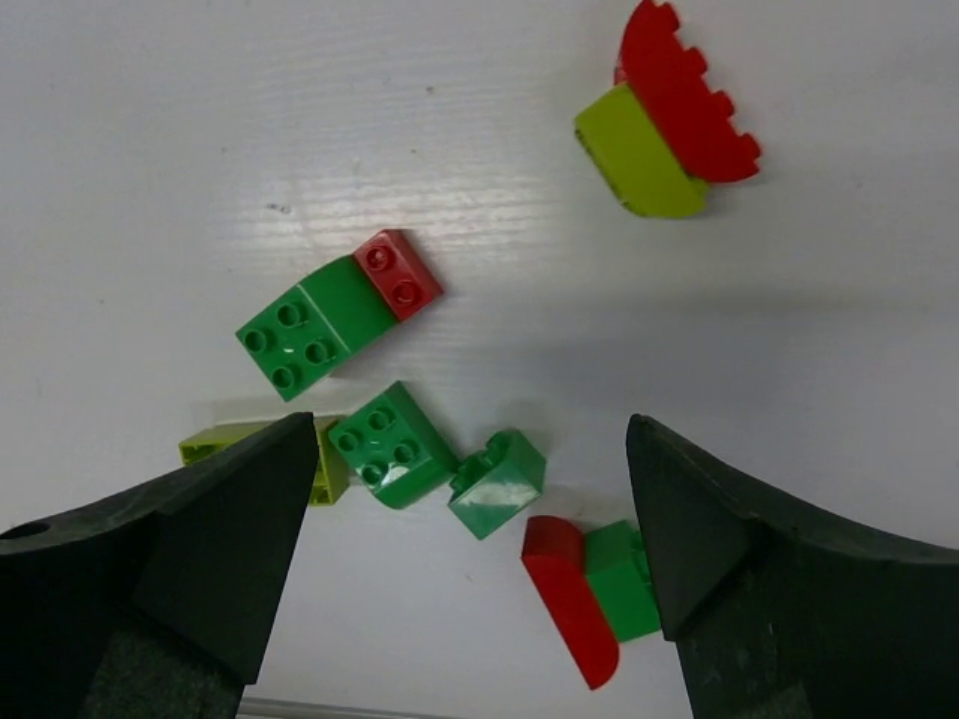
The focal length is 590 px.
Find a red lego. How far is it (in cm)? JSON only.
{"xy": [387, 258], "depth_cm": 21.3}
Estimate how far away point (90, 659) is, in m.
0.068
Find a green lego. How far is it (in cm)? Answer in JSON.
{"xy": [498, 483], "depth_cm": 21.9}
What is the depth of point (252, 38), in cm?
22.6
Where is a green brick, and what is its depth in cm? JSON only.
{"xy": [391, 445], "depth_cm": 23.2}
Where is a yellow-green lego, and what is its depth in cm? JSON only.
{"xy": [618, 134], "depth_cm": 18.6}
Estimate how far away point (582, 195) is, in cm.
22.1
